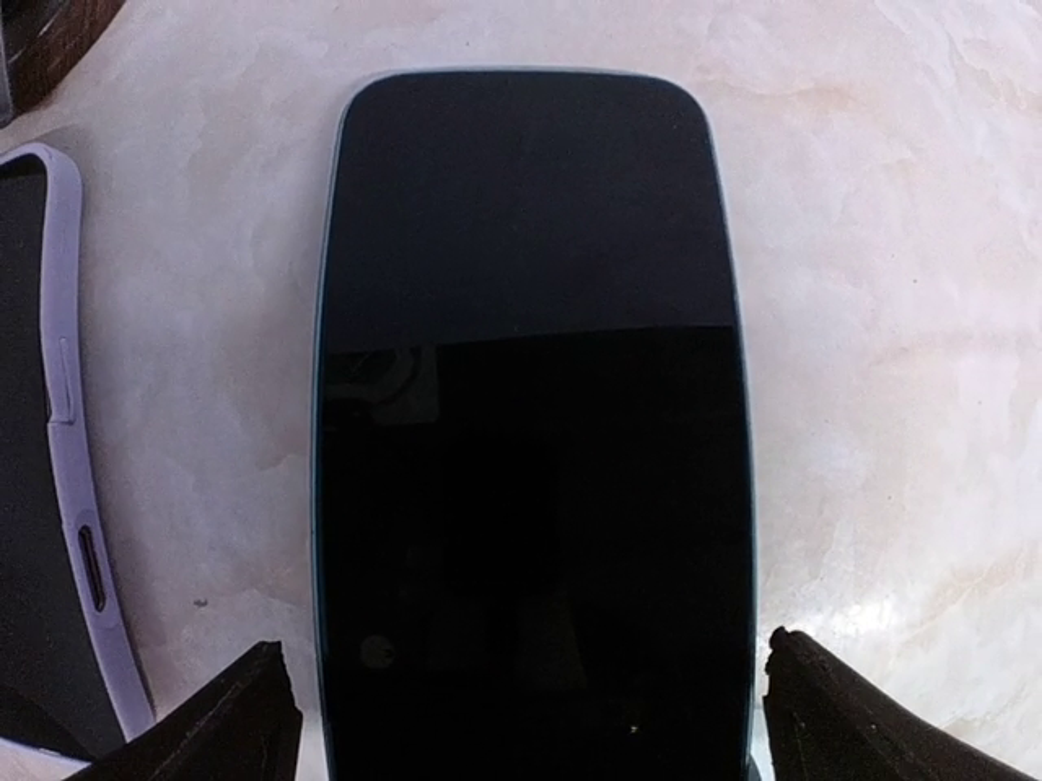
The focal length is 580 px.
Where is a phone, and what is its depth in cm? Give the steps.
Location: (533, 484)
Edge pixels: (316, 425), (746, 425)
Size in pixels = 746 - 316 = 430 px
Physical size ≈ 7.4 cm
Distance from the camera = focal length · physical size / size in pixels = 580 · 7.4 / 430 = 10.0 cm
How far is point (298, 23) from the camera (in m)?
0.104
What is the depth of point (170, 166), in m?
0.103
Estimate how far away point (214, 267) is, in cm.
10.5
